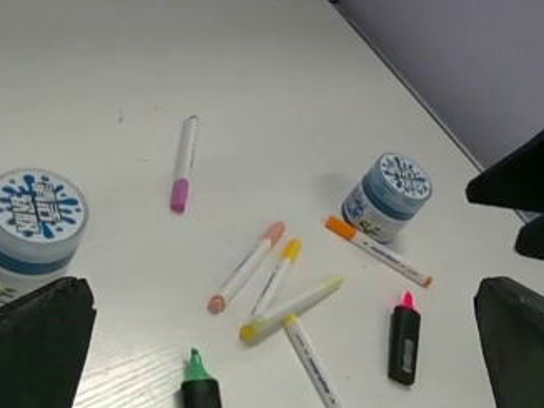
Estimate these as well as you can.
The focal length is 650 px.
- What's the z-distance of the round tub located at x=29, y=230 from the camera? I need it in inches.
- 15.9 inches
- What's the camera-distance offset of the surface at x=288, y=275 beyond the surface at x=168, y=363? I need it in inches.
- 4.2 inches
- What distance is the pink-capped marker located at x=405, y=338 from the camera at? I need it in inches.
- 22.3 inches
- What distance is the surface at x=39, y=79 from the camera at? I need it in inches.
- 23.4 inches
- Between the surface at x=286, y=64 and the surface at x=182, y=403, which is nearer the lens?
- the surface at x=182, y=403
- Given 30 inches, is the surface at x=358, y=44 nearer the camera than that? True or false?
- false
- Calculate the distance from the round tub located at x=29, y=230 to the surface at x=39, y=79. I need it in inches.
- 9.3 inches
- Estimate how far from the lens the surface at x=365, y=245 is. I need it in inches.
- 25.2 inches
